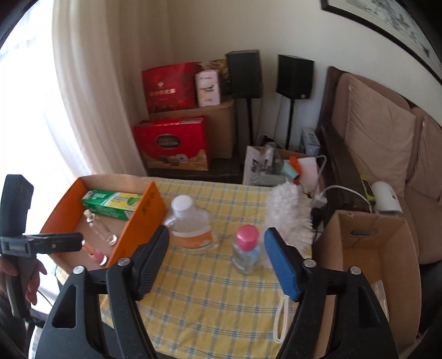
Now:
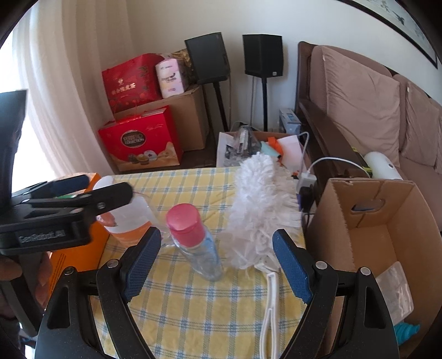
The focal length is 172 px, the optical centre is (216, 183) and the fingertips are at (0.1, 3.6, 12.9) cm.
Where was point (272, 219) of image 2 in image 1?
[294, 236]
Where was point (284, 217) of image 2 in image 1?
[302, 235]
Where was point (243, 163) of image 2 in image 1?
[275, 189]
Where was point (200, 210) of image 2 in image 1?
[238, 221]
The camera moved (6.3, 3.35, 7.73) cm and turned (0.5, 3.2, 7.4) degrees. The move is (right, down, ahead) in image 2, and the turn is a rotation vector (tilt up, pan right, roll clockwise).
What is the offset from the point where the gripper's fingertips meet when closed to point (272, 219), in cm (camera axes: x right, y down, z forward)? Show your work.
Match in image 1: (294, 236)
Lens distortion: too large to triangulate
Depth by eye ≈ 19.1 cm
Right of the camera ≈ 6.6 cm
Down from the camera ≈ 4.2 cm
Offset = (right, down, depth) − fingertips = (6.6, 4.2, 19.1) − (0.1, 3.6, 12.9) = (6.5, 0.6, 6.2) cm
Between the fingers? no
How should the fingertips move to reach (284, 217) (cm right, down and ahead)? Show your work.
Match in image 1: (302, 235)
Lens distortion: too large to triangulate
Depth by eye ≈ 19.4 cm
Right of the camera ≈ 8.4 cm
Down from the camera ≈ 4.1 cm
Offset = (right, down, depth) − fingertips = (8.4, 4.1, 19.4) − (0.1, 3.6, 12.9) = (8.3, 0.5, 6.5) cm
Between the fingers? no
